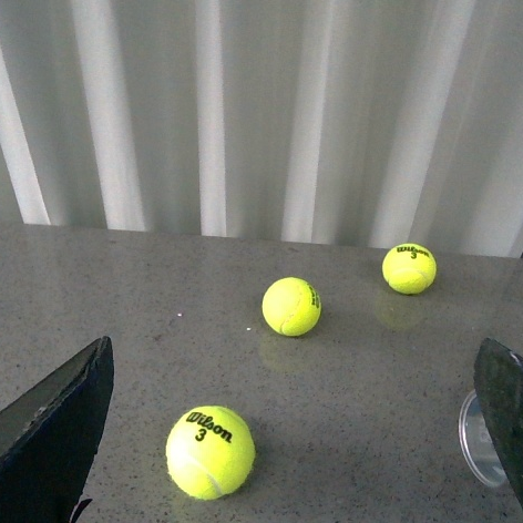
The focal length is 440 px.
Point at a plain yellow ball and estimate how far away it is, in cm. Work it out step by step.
Location: (409, 263)
Edge pixels: (409, 243), (409, 294)
Size in pixels = 294 − 243 = 51 px
Physical size ≈ 6.9 cm
Depth = focal length × physical size / size in pixels = 440 × 6.9 / 51 = 59.5 cm
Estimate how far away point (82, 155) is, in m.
0.69
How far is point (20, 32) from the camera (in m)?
0.57
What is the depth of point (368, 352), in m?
0.50
